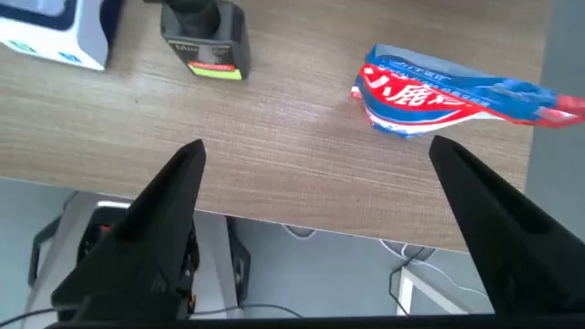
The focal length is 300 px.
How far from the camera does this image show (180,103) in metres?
0.329

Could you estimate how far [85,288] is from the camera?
63mm

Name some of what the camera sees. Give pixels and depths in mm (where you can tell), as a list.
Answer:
- packet (457, 91)
- bottle (206, 41): 243 mm

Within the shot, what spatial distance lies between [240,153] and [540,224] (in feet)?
0.941

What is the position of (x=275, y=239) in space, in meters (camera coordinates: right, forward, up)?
(-0.060, 1.054, -0.272)

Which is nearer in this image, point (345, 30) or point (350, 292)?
point (345, 30)

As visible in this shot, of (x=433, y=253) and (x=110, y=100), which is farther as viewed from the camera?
(x=433, y=253)

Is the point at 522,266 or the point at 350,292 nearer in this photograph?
the point at 522,266

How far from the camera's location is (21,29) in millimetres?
268

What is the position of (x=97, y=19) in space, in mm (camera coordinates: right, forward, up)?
(-197, 298, 145)

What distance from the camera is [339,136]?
1.142 feet

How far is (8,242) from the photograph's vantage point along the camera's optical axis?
973 millimetres

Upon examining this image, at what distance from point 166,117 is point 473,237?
1.027 feet

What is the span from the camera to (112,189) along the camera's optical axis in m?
0.319

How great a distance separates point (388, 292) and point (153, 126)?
3.430 feet

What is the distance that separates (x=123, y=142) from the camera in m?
0.322

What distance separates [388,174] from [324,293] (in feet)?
2.756

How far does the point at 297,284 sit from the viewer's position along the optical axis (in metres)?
1.053
